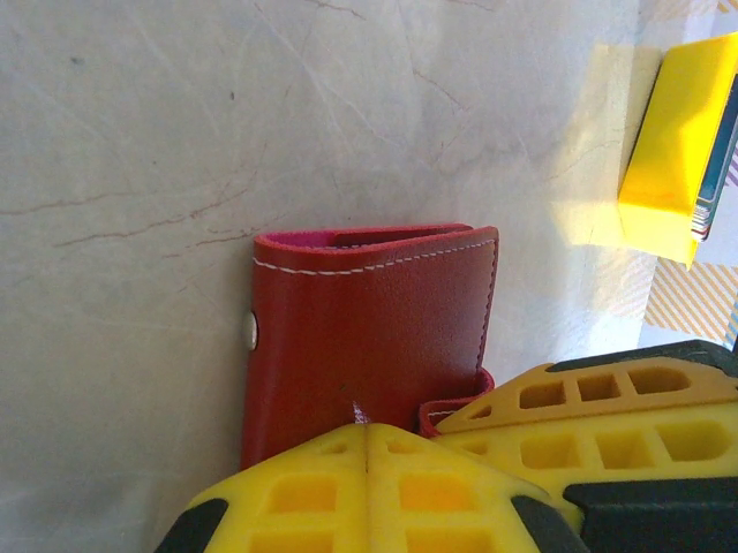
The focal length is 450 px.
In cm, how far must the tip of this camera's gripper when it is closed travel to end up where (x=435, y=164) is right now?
7.0

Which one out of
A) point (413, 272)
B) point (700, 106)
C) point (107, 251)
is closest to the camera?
point (107, 251)

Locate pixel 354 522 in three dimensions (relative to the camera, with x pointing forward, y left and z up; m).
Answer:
(0.057, 0.001, -0.031)

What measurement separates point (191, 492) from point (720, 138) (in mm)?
334

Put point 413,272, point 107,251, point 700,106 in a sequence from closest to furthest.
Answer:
point 107,251 < point 413,272 < point 700,106

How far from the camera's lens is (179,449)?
75mm

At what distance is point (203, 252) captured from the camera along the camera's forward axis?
2.80 inches

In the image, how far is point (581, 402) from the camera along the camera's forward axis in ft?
0.319

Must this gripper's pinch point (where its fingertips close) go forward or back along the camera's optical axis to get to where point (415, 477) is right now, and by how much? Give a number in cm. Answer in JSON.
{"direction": "back", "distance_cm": 2.3}

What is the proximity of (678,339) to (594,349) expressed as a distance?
314 millimetres

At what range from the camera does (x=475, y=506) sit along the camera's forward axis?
0.204 feet

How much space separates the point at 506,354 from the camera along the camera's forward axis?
0.187 m

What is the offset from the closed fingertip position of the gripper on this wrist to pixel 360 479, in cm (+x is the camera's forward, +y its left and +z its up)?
(-2.5, 0.1, 0.5)

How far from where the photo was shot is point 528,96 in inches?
5.89

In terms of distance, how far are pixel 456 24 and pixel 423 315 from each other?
2.82 inches

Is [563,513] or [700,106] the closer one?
[563,513]

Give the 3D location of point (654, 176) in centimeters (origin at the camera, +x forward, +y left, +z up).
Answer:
(26.5, -17.2, 6.0)

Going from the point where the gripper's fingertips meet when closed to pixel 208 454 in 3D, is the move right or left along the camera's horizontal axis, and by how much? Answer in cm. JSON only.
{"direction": "left", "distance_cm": 2.8}

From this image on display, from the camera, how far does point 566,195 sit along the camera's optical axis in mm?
202

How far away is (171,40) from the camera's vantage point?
60 millimetres

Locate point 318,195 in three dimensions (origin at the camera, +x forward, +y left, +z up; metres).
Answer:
(0.087, 0.008, 0.016)

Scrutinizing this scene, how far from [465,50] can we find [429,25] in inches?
0.68

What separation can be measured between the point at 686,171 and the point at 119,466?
30.1cm

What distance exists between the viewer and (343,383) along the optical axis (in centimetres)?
8.2

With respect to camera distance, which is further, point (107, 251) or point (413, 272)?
point (413, 272)

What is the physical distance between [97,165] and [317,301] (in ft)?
0.118

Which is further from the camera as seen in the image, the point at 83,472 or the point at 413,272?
the point at 413,272
